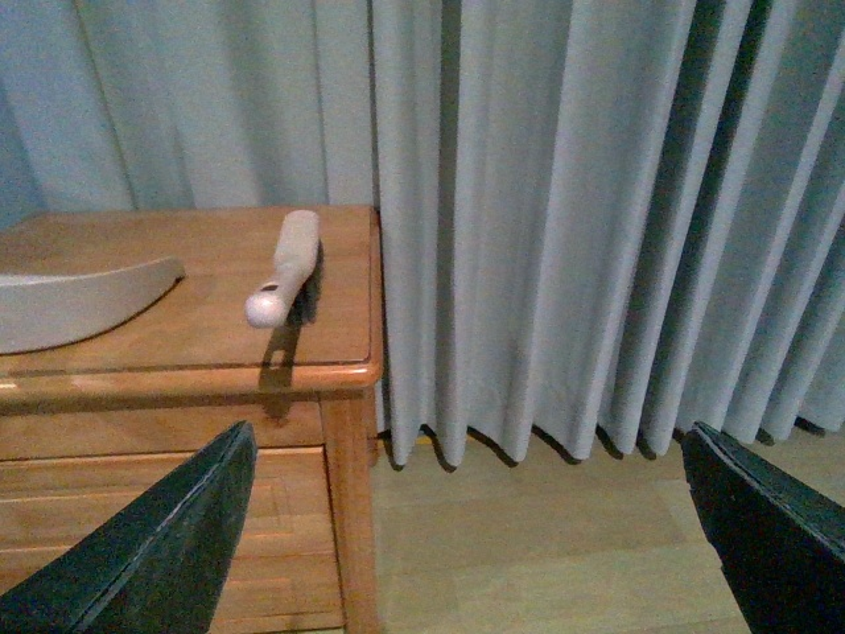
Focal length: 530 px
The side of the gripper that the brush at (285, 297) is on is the left.
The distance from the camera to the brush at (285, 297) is 33.0 centimetres.
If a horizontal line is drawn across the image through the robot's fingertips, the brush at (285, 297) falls above it.
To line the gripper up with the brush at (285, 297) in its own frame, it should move 9.4 centimetres left and 8.2 centimetres down.
